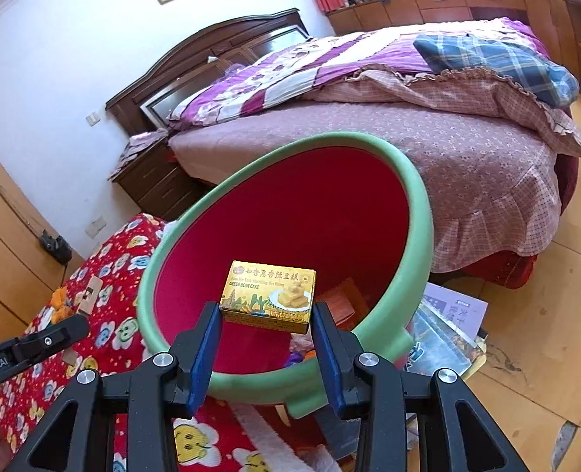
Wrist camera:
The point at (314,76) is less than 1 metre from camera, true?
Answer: Yes
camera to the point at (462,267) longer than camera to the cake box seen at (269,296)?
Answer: Yes
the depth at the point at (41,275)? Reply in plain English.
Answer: Around 0.902 metres.
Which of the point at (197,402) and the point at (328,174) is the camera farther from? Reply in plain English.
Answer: I'd go with the point at (328,174).
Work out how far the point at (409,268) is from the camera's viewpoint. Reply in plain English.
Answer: Estimated at 0.127 metres.
